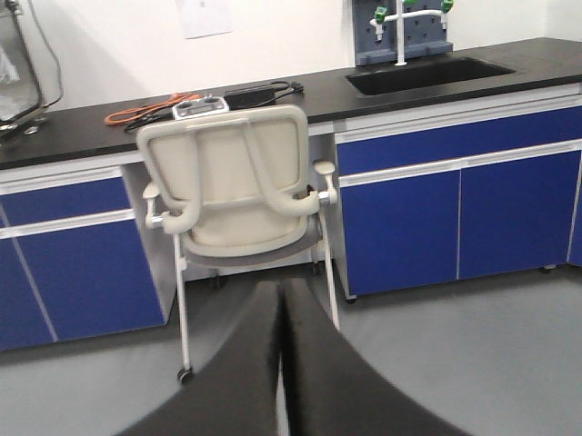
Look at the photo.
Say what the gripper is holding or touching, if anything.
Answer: Nothing visible
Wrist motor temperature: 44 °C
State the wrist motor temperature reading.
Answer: 44 °C
Is the surface at (395, 121) less than 3 m from the camera?
Answer: Yes.
The black-topped bench at pixel (546, 54) is less than 0.75 m from camera, true?
Answer: No.
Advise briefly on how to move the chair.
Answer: Grip its frame and move it slowly
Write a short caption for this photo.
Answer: Cream chair at a lab bench
the depth at the surface at (323, 103)? Reply in plain English.
Answer: In this image, the depth of the surface at (323, 103) is roughly 1.44 m.
